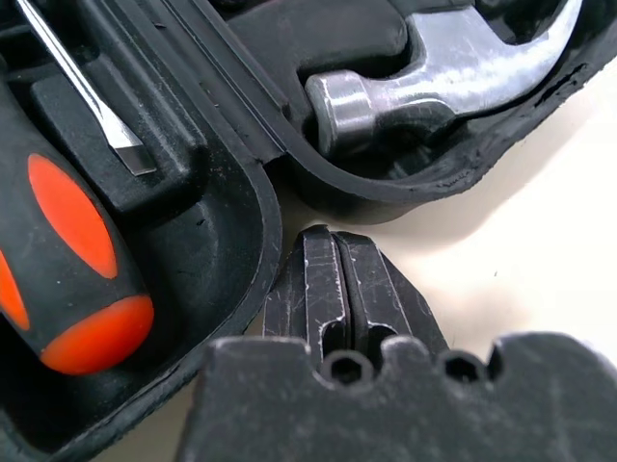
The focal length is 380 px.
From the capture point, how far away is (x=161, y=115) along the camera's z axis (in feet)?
0.324

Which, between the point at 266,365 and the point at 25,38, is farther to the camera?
the point at 25,38

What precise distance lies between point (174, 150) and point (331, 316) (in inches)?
2.46

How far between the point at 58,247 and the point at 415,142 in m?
0.095

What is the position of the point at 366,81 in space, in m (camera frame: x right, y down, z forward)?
(0.017, -0.040, 0.103)

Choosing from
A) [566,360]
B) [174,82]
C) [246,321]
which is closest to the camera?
[566,360]

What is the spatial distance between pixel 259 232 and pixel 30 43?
0.088 m

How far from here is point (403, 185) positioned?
0.096 meters

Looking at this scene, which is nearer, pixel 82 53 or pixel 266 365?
pixel 266 365

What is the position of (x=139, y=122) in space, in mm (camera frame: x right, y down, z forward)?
(-44, -28, 101)

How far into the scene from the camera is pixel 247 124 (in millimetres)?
95

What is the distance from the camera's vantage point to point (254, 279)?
0.074m

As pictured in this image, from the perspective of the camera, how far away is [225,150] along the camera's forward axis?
0.300ft

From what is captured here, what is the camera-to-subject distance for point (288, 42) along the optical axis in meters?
0.107

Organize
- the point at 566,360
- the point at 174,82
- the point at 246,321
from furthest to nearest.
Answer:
the point at 174,82
the point at 246,321
the point at 566,360

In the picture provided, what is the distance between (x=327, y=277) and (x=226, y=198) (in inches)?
1.59

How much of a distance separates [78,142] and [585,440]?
11.3 centimetres

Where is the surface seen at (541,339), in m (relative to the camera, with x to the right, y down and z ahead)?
(0.033, 0.015, 0.052)

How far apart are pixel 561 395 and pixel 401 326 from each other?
0.023m

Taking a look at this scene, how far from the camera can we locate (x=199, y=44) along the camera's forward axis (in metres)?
0.099

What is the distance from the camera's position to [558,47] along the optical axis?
11.2cm

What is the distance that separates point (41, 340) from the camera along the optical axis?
0.240 feet

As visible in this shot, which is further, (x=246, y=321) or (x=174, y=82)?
(x=174, y=82)
